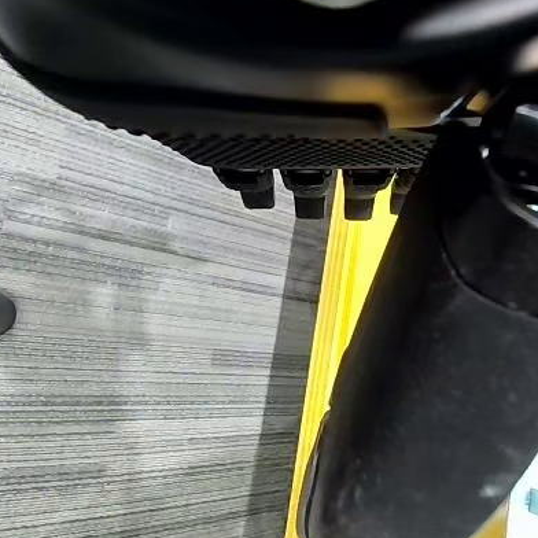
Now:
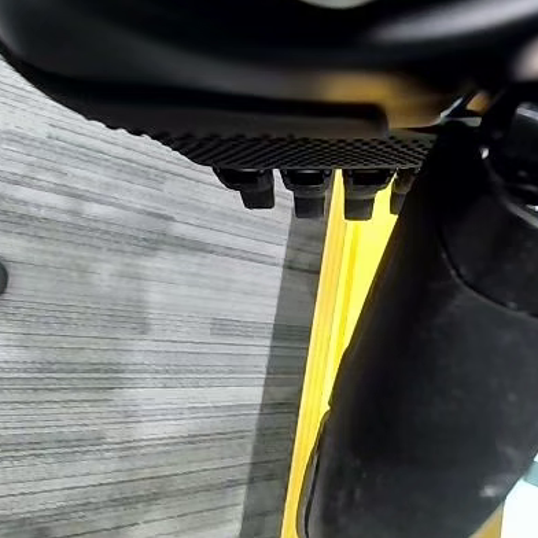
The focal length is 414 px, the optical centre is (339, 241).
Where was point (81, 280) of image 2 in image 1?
[87, 314]
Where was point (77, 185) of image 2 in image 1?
[84, 223]
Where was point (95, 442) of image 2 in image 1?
[96, 475]
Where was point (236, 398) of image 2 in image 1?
[236, 429]
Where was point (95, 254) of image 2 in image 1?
[100, 289]
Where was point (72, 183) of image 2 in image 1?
[79, 221]
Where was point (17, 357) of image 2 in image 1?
[22, 391]
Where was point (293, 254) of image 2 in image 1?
[292, 284]
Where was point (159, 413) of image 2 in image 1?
[160, 445]
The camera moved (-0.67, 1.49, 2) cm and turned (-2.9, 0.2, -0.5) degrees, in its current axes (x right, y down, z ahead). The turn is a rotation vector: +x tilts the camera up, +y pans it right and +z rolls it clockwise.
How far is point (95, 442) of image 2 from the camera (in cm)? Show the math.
In image 1: (96, 475)
Lens distortion: small
With the camera's turn undone = (96, 475) rotated by (2.9, -0.2, 0.5) degrees = (99, 446)
Disparity in x = 99 − 95 = 4 px, too small to triangulate
Estimated depth ≈ 52.2 cm
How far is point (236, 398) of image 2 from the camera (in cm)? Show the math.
In image 1: (236, 429)
Lens distortion: small
With the camera's turn undone = (236, 429) rotated by (2.9, -0.2, 0.5) degrees = (235, 404)
Disparity in y = 404 − 398 = 6 px, too small to triangulate
Estimated depth ≈ 63.1 cm
